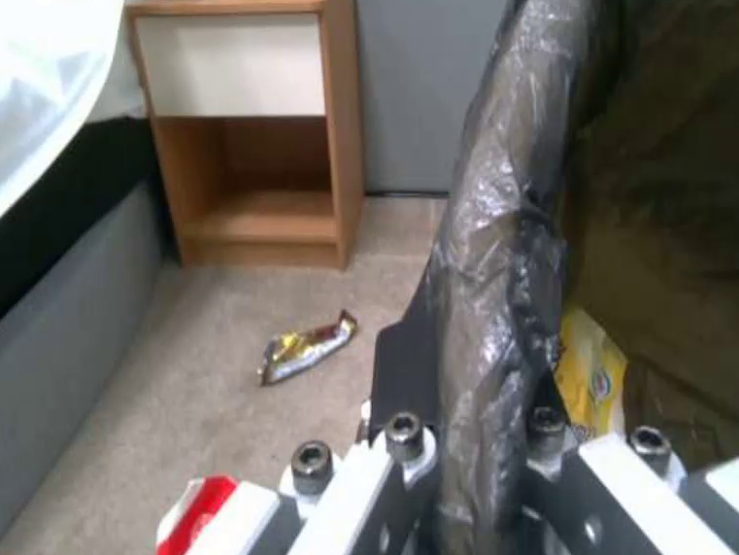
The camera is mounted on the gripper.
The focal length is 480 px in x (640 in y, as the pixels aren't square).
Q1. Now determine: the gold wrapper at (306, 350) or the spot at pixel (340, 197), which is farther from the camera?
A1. the spot at pixel (340, 197)

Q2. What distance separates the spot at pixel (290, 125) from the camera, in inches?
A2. 51.2 in

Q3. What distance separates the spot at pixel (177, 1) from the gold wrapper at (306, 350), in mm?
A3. 547 mm

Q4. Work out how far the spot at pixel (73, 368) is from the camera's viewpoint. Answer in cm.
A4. 79.9 cm

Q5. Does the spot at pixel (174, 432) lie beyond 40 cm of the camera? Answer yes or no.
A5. yes

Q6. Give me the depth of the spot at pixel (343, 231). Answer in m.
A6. 1.066 m

